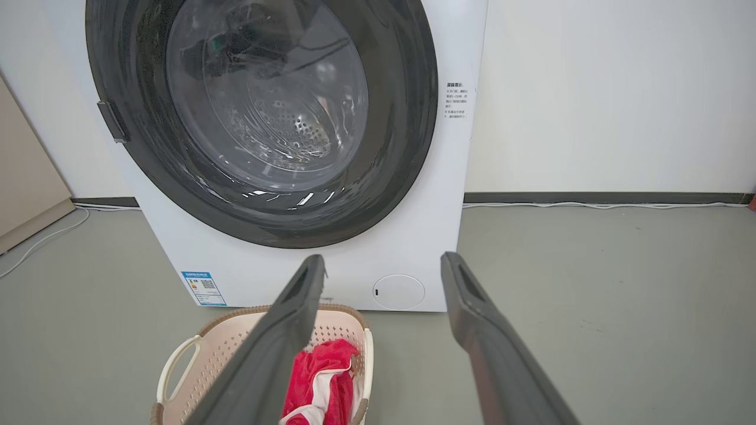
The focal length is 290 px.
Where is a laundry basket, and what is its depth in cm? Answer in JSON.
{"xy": [339, 320], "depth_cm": 53.4}
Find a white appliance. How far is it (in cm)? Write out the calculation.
Pixel: (284, 105)
Edges: (114, 155), (467, 155)
Span in the image = 467 - 114 = 353 px
Real span ≈ 58.7 cm
Depth = focal length × real span / span in the image = 290 × 58.7 / 353 = 48.2 cm
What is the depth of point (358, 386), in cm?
45.7
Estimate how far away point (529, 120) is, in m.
0.846
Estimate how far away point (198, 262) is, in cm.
62.5
